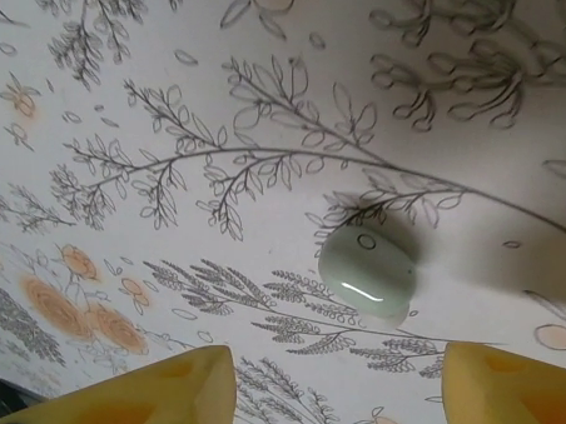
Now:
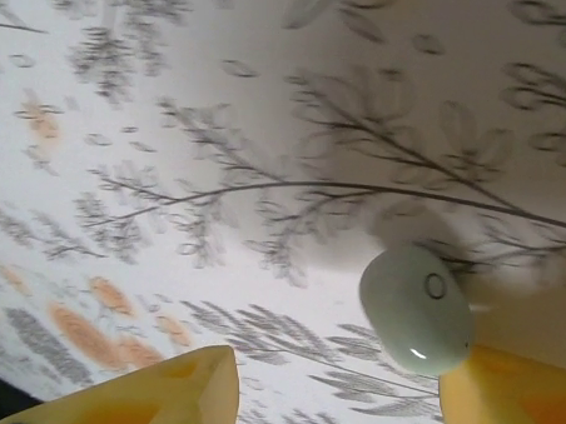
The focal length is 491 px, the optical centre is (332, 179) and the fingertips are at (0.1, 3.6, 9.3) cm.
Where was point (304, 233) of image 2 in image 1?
[240, 191]
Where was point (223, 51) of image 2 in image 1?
[173, 44]
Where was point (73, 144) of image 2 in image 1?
[49, 122]
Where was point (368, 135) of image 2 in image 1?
[282, 109]
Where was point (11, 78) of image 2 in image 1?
out of view
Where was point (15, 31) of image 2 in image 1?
[2, 25]
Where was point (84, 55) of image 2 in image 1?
[62, 45]
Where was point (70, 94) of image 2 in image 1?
[48, 78]
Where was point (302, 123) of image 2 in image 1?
[234, 100]
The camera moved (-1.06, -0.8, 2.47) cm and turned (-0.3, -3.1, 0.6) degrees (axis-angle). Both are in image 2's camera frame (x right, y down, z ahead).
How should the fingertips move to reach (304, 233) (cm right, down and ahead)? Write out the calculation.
Match in image 1: (240, 191)
Lens distortion: small
Corrected for the turn = (240, 191) rotated by (0.3, 3.1, -0.6) degrees = (267, 189)
Shift in y = 189 - 233 = -44 px
Pixels from centre = 189 - 179 = 10 px
Depth = (focal length * move down - pixels from centre * move ahead) / shift = (491 * (-0.8) - 10 * 2.47) / (-44) = (-392.8 - 24.7) / (-44) = -417.5 / (-44) = 9.5 cm
Right of the camera = (x - centre x) * depth / focal length = (304 - 332) * 9.5 / 491 = -0.5 cm
Down from the camera = (y - centre y) * depth / focal length = (233 - 179) * 9.5 / 491 = 1.0 cm
From the fingertips = (right, down, depth) - fingertips = (-0.5, 1.0, 9.5) - (0.1, 3.6, 9.3) = (-0.6, -2.6, 0.2) cm
Between the fingers? no
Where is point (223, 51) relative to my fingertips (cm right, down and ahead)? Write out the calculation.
Match in image 1: (173, 44)
Lens distortion: small
Corrected for the turn = (173, 44) rotated by (0.3, 3.1, -0.6) degrees = (200, 45)
Shift in x = 200 - 223 = -23 px
Pixels from centre = 200 - 332 = -132 px
Depth = (focal length * move right - pixels from centre * move ahead) / shift = (491 * (-1.06) - (-132) * 2.47) / (-23) = (-520.46 - (-326.04)) / (-23) = -194.42 / (-23) = 8.5 cm
Right of the camera = (x - centre x) * depth / focal length = (223 - 332) * 8.5 / 491 = -1.9 cm
Down from the camera = (y - centre y) * depth / focal length = (51 - 179) * 8.5 / 491 = -2.2 cm
From the fingertips = (right, down, depth) - fingertips = (-1.9, -2.2, 8.5) - (0.1, 3.6, 9.3) = (-2.0, -5.8, -0.8) cm
Between the fingers? no
